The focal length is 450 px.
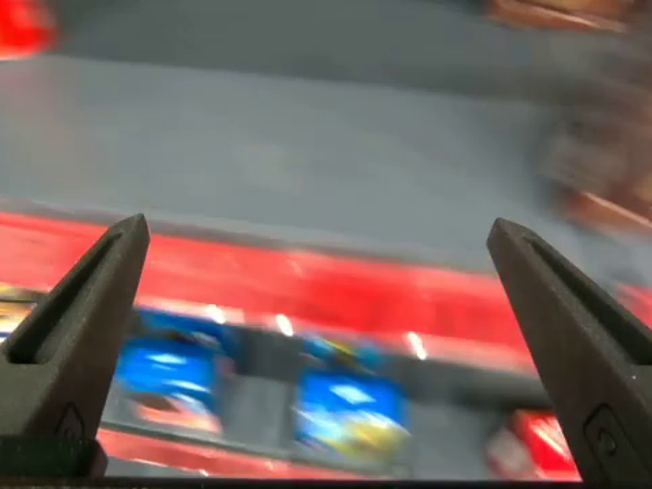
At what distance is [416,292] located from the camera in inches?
8.05

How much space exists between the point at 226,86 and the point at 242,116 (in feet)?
0.11

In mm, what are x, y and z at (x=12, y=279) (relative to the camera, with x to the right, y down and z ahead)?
(-162, 18, 218)

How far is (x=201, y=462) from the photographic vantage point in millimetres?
504

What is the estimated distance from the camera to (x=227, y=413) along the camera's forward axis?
0.51 m

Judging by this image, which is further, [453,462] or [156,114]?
[453,462]

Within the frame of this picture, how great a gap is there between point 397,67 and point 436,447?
1.376 ft

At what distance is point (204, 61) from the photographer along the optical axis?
0.29 m

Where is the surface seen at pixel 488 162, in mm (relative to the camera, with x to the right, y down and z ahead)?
(84, -43, 240)

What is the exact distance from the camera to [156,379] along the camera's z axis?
1.444ft

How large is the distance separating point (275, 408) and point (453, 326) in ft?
1.20

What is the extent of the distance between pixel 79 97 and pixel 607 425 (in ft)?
0.96

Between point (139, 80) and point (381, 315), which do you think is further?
point (139, 80)

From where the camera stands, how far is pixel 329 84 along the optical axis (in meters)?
0.28

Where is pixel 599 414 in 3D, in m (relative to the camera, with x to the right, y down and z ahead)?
(0.048, 0.030, 0.083)

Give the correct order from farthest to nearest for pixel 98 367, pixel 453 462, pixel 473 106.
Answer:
pixel 453 462 > pixel 473 106 > pixel 98 367

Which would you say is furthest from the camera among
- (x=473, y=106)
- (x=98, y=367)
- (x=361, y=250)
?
(x=473, y=106)

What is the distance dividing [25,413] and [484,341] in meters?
0.20

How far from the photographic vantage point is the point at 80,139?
233mm

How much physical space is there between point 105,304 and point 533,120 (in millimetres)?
253

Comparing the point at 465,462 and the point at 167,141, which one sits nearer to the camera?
the point at 167,141

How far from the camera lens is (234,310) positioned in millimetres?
219

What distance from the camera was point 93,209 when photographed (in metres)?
0.20
